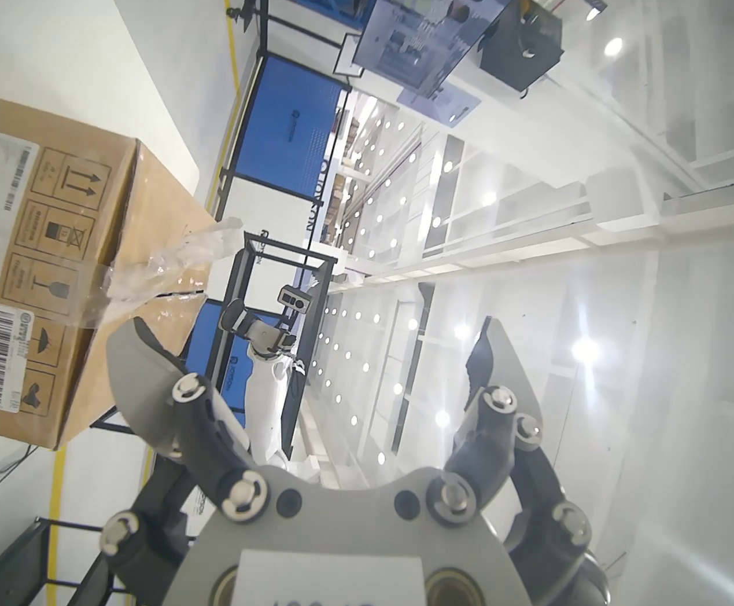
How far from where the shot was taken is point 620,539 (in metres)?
3.679

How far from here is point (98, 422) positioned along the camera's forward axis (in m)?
0.835

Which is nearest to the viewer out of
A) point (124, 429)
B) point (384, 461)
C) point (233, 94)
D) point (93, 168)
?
point (93, 168)

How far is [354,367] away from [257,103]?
527.9 centimetres

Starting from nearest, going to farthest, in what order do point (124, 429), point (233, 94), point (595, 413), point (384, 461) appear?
point (124, 429) → point (233, 94) → point (595, 413) → point (384, 461)

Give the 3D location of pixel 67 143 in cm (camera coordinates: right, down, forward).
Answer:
(-20.2, -10.9, 16.0)

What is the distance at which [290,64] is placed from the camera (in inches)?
125.92

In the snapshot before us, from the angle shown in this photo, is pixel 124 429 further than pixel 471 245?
No

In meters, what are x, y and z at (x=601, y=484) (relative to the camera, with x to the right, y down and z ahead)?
(3.753, 2.880, 4.251)

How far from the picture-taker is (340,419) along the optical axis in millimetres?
6421

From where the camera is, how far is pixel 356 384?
21.313 ft

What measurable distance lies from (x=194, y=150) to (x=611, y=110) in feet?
16.945

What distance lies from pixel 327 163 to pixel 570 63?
333.9 centimetres

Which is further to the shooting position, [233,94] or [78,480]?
[233,94]

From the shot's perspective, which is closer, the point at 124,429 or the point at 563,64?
the point at 124,429

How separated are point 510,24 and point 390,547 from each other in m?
3.966

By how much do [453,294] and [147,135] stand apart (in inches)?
235.12

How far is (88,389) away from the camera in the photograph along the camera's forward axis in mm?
193

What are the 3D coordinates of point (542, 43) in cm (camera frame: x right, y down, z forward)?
(177.5, -260.2, 268.1)

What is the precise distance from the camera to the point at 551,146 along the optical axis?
3657 mm

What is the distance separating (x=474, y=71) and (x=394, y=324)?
4.505 metres

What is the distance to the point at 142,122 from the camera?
41.9 cm

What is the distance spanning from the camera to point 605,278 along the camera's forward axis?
5.322 m
